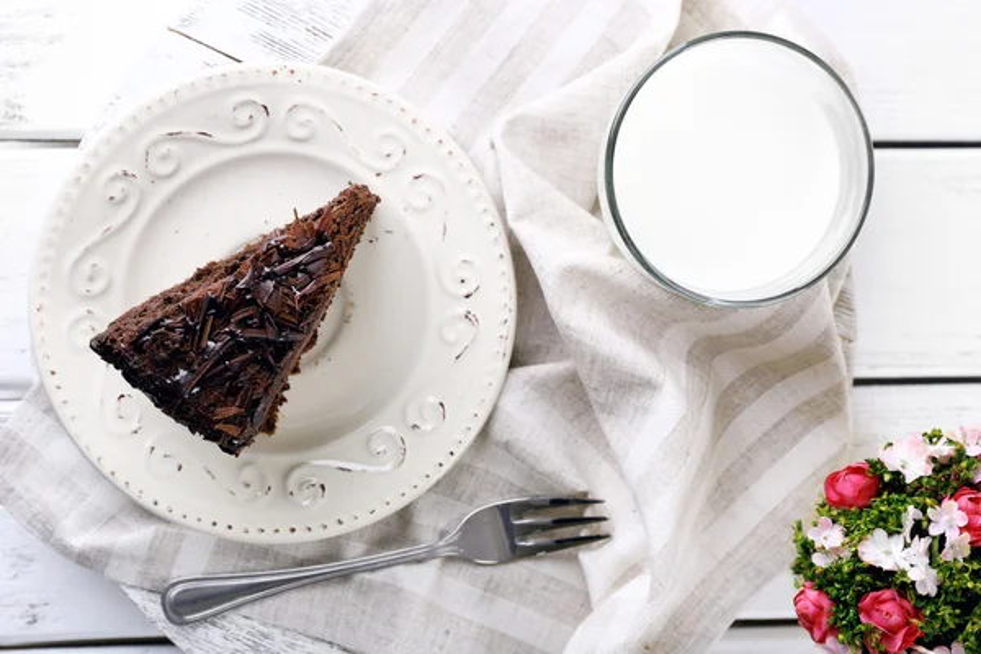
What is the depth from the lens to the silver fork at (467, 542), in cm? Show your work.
Opposite edges: (162, 604), (603, 517)
Actual size across the view ≈ 17.1 cm
Apparent size = √((603 − 162)² + (604 − 517)²) = 449 px
Focal length ≈ 1450 px
Distance from the camera = focal length × actual size ÷ apparent size = 1450 × 17.1 ÷ 449 = 55.2 cm
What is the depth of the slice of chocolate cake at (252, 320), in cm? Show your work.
Opposite edges: (102, 360), (378, 195)
Actual size across the view ≈ 11.2 cm
Apparent size = √((378 − 102)² + (360 − 195)²) = 322 px
Distance from the camera = focal length × actual size ÷ apparent size = 1450 × 11.2 ÷ 322 = 50.4 cm
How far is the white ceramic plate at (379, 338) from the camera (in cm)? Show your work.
Opposite edges: (30, 302), (517, 302)
Actual size across the view ≈ 18.3 cm
Apparent size = 517 − 30 = 487 px
Distance from the camera = focal length × actual size ÷ apparent size = 1450 × 18.3 ÷ 487 = 54.5 cm
